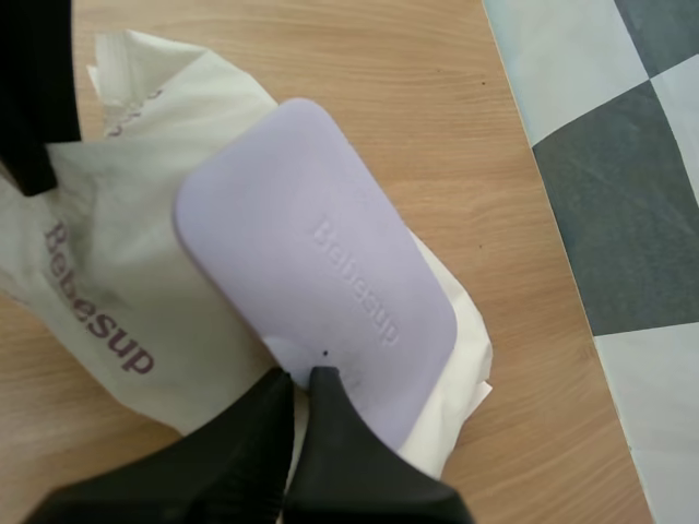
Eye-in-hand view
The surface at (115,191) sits 10 cm from the camera.
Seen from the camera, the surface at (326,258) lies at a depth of 11 cm.
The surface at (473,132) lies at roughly 31 cm from the camera.
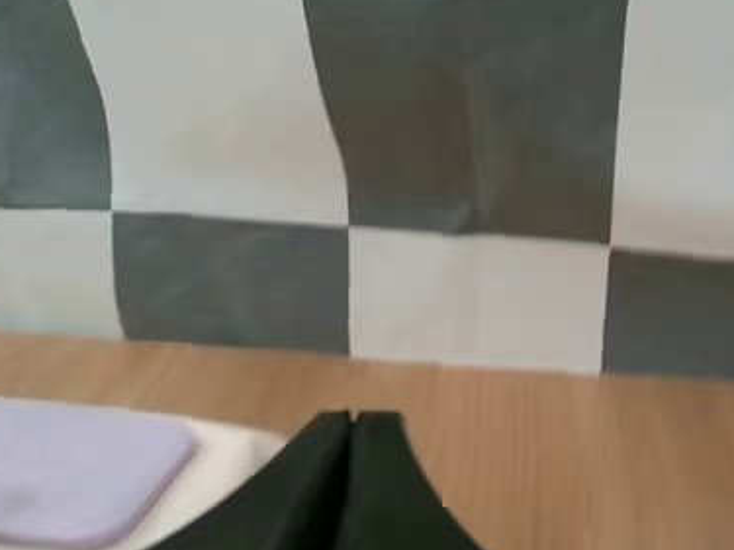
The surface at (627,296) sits 43 cm from the camera.
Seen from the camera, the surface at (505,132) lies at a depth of 39 cm.
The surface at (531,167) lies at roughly 40 cm from the camera.
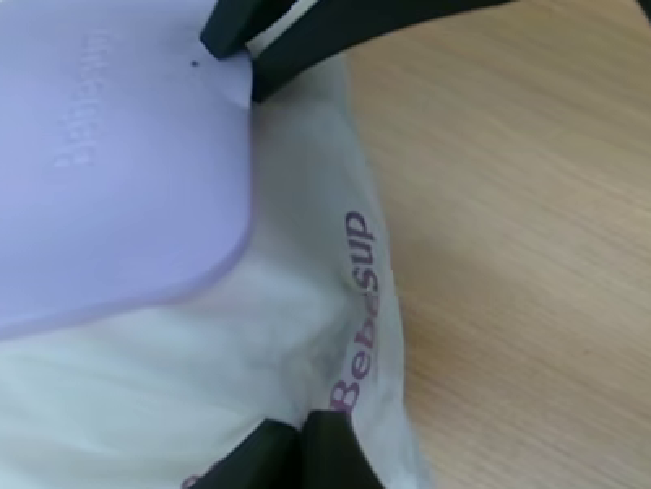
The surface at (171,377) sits 12 cm from the camera.
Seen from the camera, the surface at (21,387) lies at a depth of 12 cm.
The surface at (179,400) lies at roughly 12 cm from the camera.
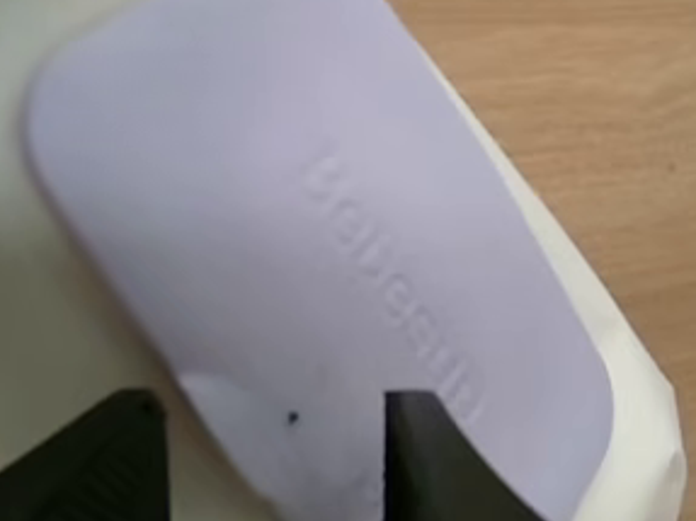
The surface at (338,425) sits 12 cm from the camera.
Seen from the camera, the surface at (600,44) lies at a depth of 29 cm.
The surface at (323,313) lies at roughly 12 cm from the camera.
